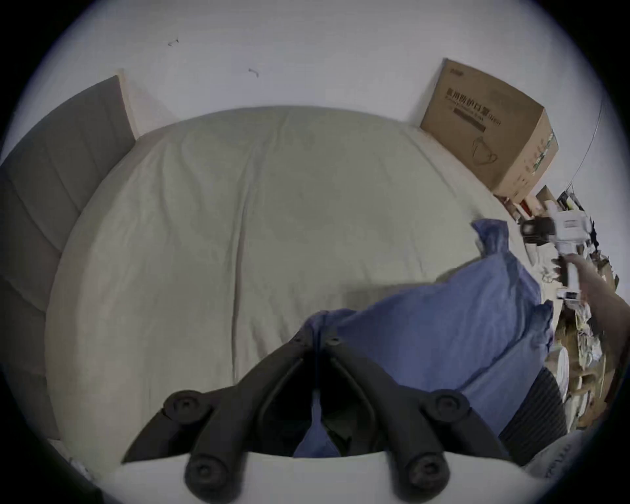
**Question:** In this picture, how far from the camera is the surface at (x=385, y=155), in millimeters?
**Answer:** Close to 453 millimeters.

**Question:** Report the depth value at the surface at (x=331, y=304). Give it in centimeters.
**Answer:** It's roughly 21.3 centimeters from the lens.

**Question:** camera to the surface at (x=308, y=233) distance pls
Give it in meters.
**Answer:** The camera is 0.266 meters from the surface at (x=308, y=233).

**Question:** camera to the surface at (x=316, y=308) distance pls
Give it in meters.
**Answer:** Approximately 0.209 meters.

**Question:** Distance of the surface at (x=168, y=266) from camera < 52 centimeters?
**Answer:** yep

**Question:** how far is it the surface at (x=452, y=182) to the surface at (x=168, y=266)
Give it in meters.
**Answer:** Estimated: 0.727 meters.

